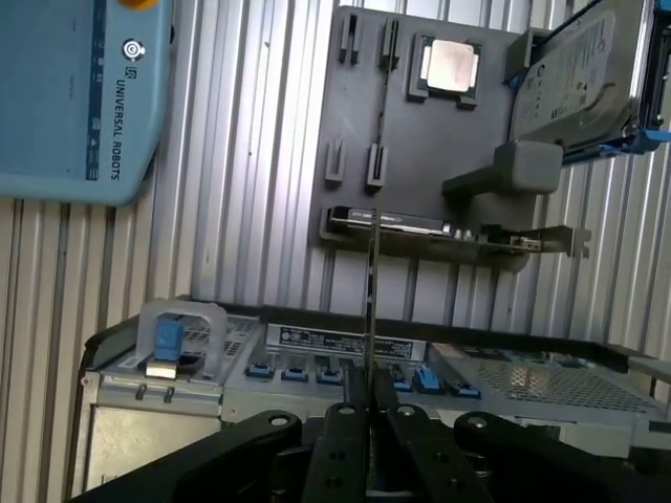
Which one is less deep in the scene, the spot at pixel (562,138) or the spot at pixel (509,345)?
The spot at pixel (562,138).
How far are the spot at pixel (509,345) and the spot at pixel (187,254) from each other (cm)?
30.5 centimeters.
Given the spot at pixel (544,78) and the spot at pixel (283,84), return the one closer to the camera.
The spot at pixel (544,78).
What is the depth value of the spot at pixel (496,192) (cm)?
28.6 centimeters.
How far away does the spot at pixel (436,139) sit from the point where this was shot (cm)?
37.4 centimeters.
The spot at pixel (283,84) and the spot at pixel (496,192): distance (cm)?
21.4 centimeters.
